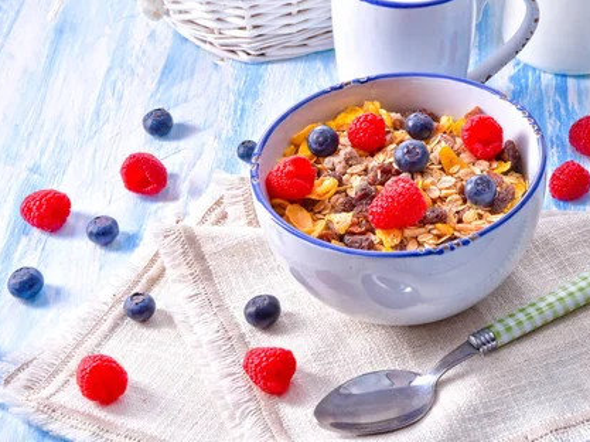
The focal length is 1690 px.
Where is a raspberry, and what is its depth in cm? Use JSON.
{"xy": [398, 204], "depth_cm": 76.7}
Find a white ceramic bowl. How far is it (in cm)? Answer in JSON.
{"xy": [406, 269], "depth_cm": 75.4}
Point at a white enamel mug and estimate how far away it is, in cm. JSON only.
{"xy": [420, 19], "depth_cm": 89.3}
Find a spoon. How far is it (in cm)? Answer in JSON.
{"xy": [419, 391], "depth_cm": 78.2}
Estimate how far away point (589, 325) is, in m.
0.814
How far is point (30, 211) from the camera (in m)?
0.896
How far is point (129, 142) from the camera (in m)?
0.968
